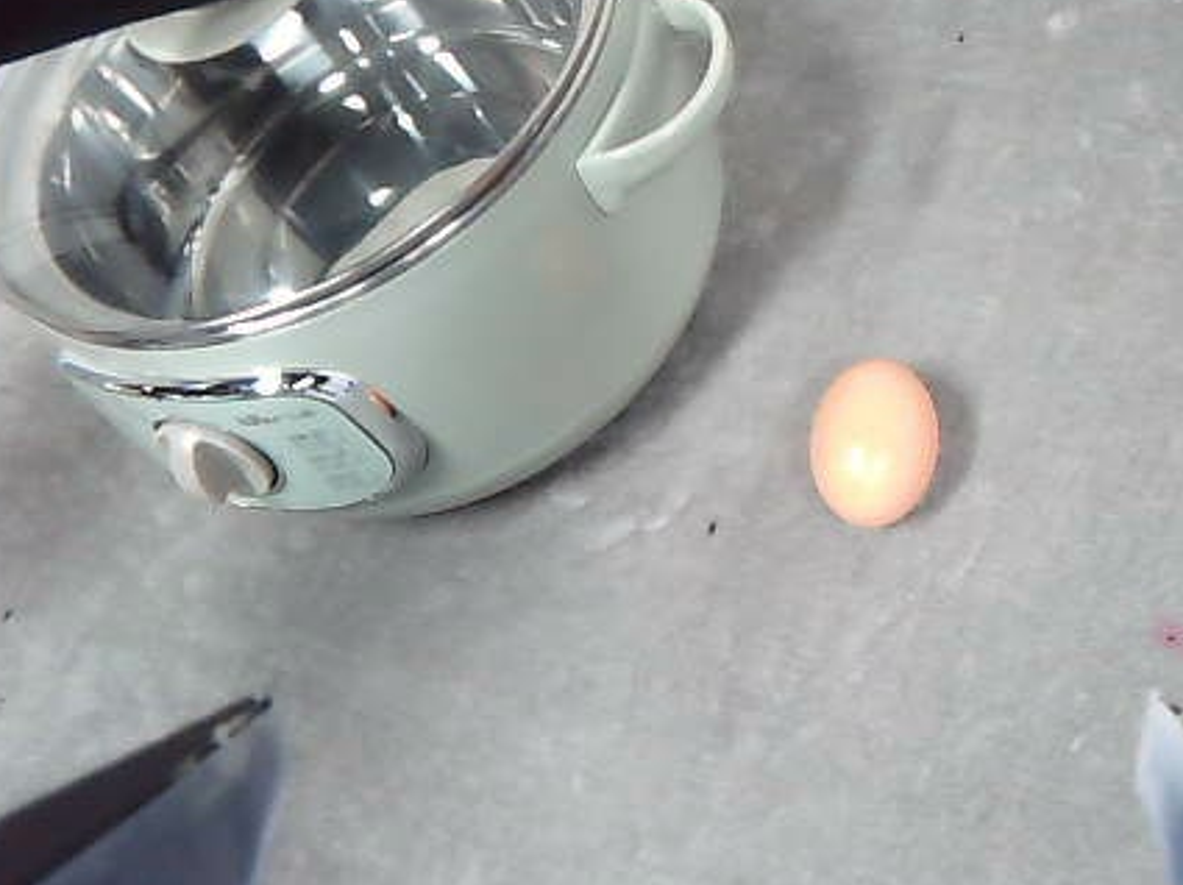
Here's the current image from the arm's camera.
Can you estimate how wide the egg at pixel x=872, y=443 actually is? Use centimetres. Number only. 4.3
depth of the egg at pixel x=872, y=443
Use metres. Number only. 0.401
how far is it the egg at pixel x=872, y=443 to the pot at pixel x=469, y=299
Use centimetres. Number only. 13.3
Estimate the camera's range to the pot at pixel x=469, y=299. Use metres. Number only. 0.375
